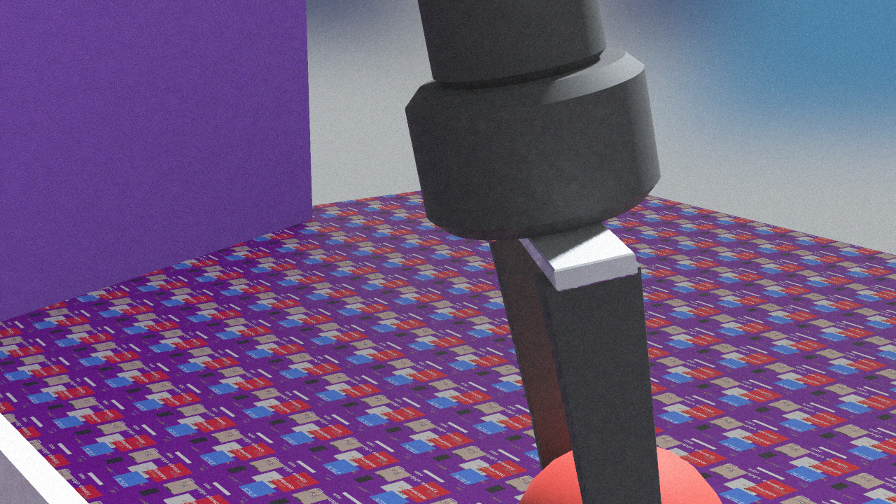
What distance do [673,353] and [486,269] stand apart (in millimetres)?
1120

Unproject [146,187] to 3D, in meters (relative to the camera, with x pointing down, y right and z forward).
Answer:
(-0.236, -1.101, 4.842)

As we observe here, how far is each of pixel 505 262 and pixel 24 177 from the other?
4.142 meters

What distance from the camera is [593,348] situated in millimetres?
356

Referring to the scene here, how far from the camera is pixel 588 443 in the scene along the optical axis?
36.6 centimetres

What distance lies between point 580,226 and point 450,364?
3539mm

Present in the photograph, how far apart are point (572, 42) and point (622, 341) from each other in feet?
0.275

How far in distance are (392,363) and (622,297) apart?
357.2 centimetres

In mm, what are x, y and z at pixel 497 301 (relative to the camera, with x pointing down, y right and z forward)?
(169, 169, 4528)

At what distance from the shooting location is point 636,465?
372mm

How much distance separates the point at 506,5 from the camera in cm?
36.0

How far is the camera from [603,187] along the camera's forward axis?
1.207ft

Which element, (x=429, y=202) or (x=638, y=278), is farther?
(x=429, y=202)

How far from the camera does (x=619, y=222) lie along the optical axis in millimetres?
5683

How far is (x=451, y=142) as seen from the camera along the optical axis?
0.369 m

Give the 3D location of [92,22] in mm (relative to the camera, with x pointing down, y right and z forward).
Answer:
(-780, -1212, 4513)

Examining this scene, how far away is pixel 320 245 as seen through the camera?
5309 millimetres

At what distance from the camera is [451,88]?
0.383 meters
